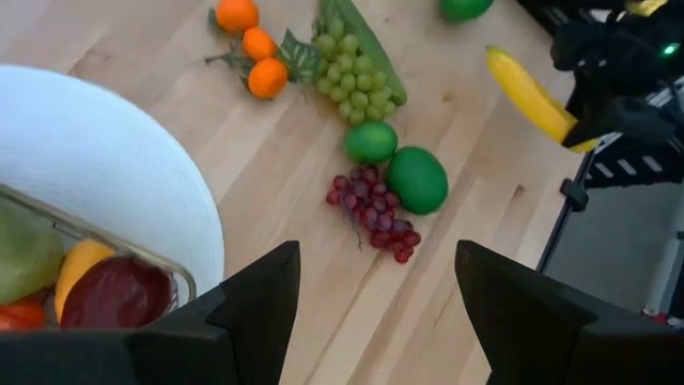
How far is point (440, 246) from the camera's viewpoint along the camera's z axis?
455mm

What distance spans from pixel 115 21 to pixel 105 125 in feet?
0.358

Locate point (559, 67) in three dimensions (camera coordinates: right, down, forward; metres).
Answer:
(0.223, -0.133, 0.356)

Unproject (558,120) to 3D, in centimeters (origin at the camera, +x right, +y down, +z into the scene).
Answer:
(25.6, -9.0, 41.1)

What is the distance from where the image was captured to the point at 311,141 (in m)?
0.408

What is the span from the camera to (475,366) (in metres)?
0.459

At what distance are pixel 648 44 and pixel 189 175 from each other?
45.8cm

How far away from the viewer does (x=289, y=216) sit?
392mm

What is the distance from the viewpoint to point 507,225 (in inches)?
19.50

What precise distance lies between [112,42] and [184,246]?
219 mm

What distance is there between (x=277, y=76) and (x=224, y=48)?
0.268ft

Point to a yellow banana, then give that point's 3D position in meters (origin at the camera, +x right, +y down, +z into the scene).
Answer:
(530,91), at (0.227, -0.127, 0.420)

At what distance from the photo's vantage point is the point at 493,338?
8.3cm

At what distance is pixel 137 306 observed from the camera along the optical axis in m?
0.242

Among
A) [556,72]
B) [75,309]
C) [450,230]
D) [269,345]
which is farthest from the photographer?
[556,72]

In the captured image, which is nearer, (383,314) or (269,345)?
(269,345)

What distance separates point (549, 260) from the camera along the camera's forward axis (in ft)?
1.698

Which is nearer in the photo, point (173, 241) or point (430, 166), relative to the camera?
point (173, 241)
